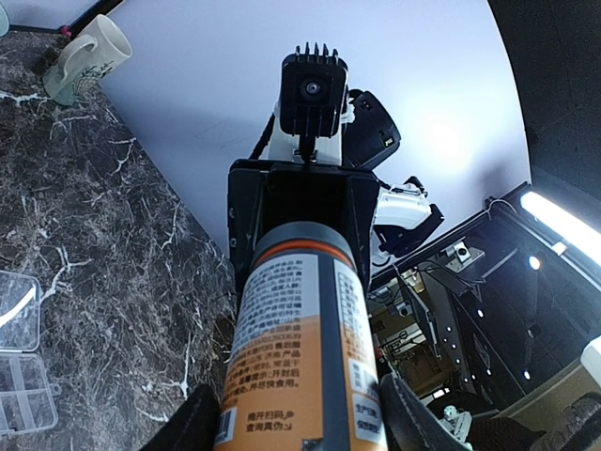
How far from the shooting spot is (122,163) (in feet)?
1.733

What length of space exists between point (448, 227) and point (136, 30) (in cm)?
99.7

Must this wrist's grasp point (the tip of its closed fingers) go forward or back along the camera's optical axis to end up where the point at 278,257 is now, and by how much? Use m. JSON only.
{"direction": "forward", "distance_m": 0.036}

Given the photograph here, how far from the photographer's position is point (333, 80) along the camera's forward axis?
6.39 inches

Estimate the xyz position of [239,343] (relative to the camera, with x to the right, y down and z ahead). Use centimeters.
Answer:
(-1.7, 3.8, 10.0)

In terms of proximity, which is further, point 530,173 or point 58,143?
point 530,173

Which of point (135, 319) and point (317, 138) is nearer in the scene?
point (317, 138)

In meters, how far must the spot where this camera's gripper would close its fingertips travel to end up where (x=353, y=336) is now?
0.026

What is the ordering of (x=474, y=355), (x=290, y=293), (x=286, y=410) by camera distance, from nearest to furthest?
(x=286, y=410), (x=290, y=293), (x=474, y=355)

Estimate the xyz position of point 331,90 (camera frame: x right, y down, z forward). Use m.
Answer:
(0.022, -0.075, 0.167)

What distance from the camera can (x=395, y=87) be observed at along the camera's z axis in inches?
27.56

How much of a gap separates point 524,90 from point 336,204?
3068 millimetres

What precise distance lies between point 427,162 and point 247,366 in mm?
829

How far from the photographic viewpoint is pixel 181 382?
38.6cm

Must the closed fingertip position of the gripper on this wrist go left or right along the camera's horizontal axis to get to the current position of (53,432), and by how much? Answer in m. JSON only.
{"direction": "left", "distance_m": 0.206}

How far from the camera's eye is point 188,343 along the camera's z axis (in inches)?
17.75

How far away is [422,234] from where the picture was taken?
50.2 cm

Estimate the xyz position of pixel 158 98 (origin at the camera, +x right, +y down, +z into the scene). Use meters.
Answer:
(-0.308, -0.295, 0.657)

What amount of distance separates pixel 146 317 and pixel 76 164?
247 mm

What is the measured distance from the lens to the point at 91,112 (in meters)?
0.492

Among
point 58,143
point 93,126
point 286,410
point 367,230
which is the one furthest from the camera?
point 93,126

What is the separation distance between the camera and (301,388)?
0.076 meters

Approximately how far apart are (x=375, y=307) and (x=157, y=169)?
76.1 centimetres

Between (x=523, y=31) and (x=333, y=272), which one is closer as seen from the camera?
(x=333, y=272)

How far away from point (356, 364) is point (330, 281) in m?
0.034

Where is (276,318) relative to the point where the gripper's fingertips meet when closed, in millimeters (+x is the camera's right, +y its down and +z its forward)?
(-7, -25, 7)

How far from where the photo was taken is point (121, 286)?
381mm
